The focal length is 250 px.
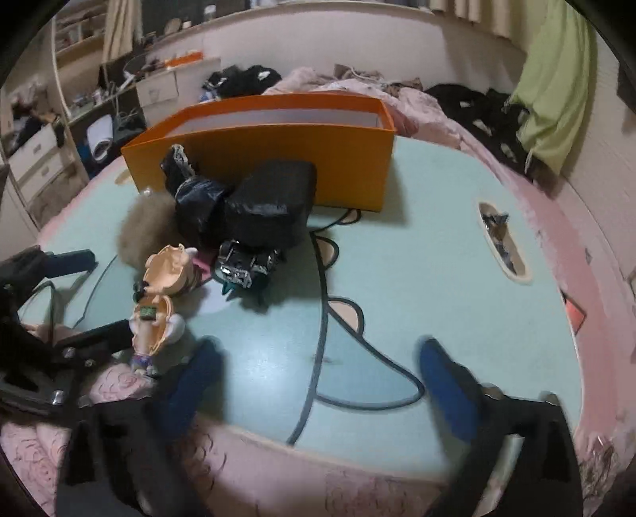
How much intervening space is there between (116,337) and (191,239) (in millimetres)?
77

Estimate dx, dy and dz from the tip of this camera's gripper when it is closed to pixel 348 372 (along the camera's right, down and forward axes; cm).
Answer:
(1.3, 1.1, -2.0)

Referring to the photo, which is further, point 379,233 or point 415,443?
point 379,233

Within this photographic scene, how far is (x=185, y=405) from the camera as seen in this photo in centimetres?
6.9

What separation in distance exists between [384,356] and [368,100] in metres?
0.243

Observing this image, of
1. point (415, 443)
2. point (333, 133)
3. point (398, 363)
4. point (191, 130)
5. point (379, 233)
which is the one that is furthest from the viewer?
point (191, 130)

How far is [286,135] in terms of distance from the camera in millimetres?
139

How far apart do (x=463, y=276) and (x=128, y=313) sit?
0.734 ft

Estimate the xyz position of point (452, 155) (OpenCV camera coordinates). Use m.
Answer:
(0.187, -0.162, 0.275)

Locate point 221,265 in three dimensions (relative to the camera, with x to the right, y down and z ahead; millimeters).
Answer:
(-49, -3, 119)

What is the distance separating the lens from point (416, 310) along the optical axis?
0.426ft

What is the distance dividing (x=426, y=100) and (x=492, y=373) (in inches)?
42.73

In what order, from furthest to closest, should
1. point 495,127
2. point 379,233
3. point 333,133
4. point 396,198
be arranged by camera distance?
point 495,127
point 396,198
point 379,233
point 333,133

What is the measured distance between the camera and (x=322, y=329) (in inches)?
4.86

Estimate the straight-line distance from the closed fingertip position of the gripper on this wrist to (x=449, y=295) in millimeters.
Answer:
84

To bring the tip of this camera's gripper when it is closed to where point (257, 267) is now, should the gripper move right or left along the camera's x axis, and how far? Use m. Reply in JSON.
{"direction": "left", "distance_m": 0.031}

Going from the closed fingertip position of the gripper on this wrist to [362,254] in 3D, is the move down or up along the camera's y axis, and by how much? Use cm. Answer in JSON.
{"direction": "up", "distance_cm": 4.7}

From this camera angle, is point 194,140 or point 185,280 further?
point 194,140

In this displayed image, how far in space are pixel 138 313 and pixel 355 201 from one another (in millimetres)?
161

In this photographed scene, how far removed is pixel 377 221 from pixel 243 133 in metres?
0.115

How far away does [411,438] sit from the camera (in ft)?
0.286

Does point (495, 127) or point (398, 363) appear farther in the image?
point (495, 127)

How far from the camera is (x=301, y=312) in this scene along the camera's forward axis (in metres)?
0.129

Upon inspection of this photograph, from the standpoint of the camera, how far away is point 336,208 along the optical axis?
0.185 meters

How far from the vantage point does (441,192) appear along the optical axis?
208 millimetres

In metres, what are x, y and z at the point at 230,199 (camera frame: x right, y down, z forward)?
(-0.043, -0.035, 0.110)

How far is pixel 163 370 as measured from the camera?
0.340ft
